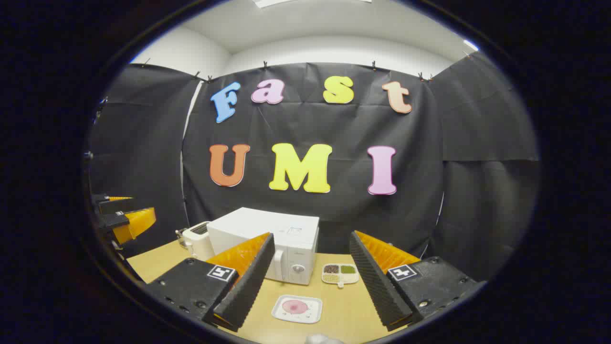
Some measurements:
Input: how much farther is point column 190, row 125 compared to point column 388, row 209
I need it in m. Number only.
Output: 0.116
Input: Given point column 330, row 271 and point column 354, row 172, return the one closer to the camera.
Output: point column 330, row 271
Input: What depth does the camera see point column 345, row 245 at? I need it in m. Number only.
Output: 0.814
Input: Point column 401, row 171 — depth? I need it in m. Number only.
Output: 0.752
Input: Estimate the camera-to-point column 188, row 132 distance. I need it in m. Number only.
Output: 0.899
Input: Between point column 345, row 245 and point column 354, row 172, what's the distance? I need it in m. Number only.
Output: 0.495
